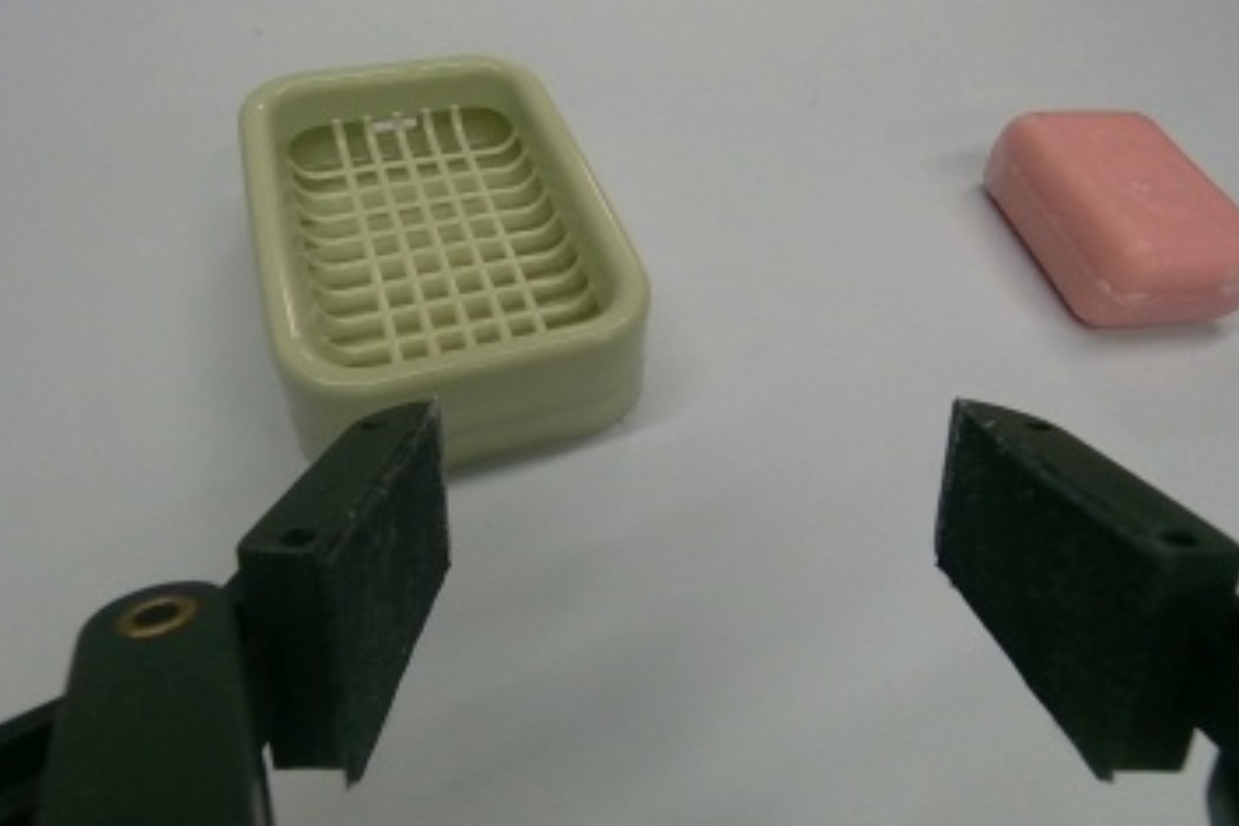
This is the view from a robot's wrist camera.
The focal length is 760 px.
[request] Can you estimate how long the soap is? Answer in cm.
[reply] 8.6
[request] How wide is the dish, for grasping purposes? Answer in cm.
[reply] 8.2
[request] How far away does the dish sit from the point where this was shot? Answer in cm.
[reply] 19.8
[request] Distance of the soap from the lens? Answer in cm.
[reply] 21.7
